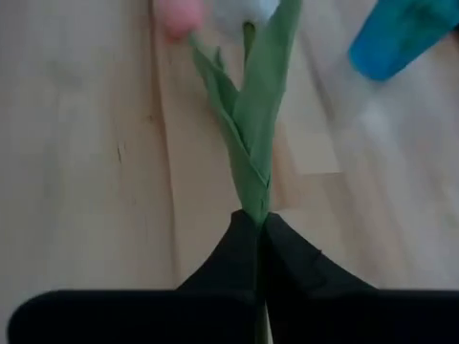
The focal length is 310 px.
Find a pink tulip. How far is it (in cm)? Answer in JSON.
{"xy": [179, 23], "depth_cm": 25.0}
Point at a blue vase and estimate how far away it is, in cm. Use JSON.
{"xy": [408, 24], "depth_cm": 25.7}
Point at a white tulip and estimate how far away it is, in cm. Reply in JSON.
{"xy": [249, 14], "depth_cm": 29.7}
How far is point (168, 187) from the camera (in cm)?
19.7
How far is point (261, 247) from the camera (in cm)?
8.4
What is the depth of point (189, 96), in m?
0.23
